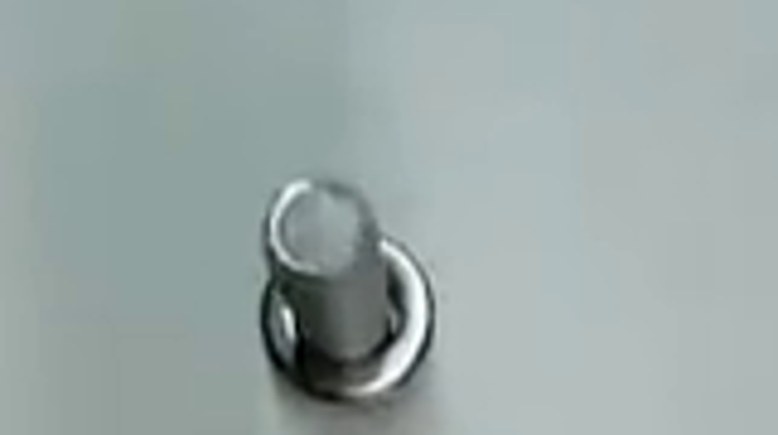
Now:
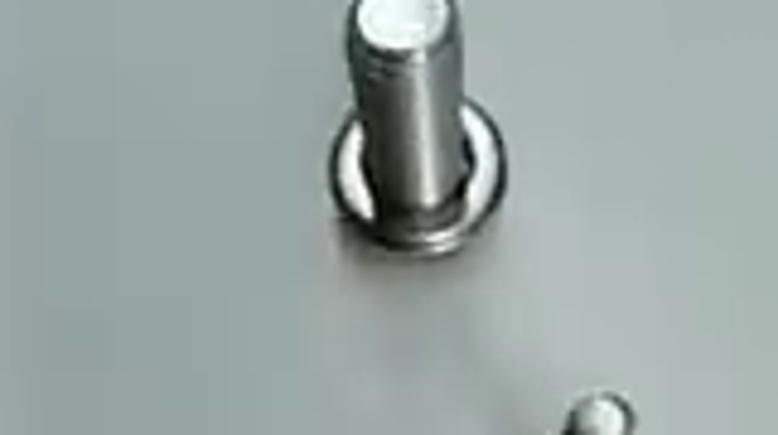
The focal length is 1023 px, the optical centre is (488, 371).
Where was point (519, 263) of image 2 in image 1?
[449, 405]
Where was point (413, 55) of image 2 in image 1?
[324, 277]
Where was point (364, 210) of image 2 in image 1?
[291, 360]
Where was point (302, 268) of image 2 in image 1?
[237, 388]
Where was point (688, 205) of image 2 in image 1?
[620, 361]
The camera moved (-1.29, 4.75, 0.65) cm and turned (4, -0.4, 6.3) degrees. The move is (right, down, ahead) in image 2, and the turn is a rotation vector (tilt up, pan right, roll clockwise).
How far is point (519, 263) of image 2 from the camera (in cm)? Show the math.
Match in image 1: (449, 405)
Lens distortion: small
Without the rotation = (449, 405) rotated by (-4, 0.4, -6.3) degrees = (464, 480)
Parallax in y = 480 − 263 = 217 px
Pixels from centre = 480 − 371 = 109 px
Depth = (focal length × move down − pixels from centre × move ahead) ÷ parallax = (1023 × 4.75 − 109 × 0.65) ÷ 217 = (4859.25 − 70.85) ÷ 217 = 4788.4 ÷ 217 = 22.1 cm
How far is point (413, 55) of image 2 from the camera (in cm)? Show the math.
Match in image 1: (324, 277)
Lens distortion: too large to triangulate
Estimated depth ≈ 15.7 cm
